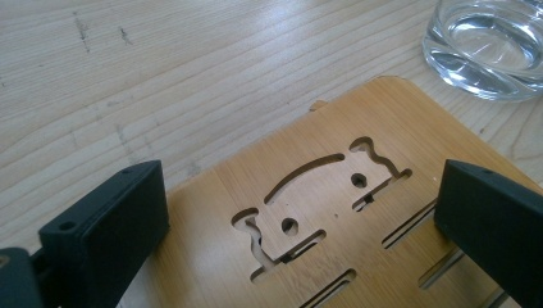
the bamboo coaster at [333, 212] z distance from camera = 9.1 centimetres.
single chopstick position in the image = No single chopstick in this image.
